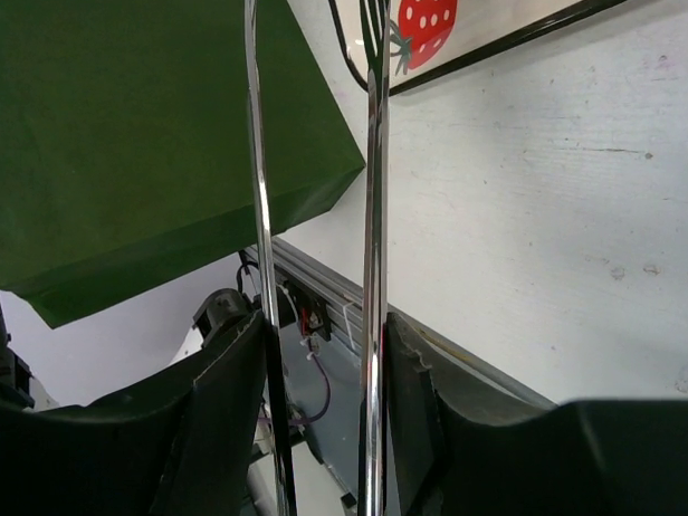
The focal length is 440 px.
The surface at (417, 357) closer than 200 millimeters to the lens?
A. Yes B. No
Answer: A. Yes
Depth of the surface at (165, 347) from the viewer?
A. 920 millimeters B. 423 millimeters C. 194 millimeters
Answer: A. 920 millimeters
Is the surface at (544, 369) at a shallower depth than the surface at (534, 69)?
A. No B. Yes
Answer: A. No
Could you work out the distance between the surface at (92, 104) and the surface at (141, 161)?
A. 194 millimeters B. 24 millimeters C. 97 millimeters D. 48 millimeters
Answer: D. 48 millimeters
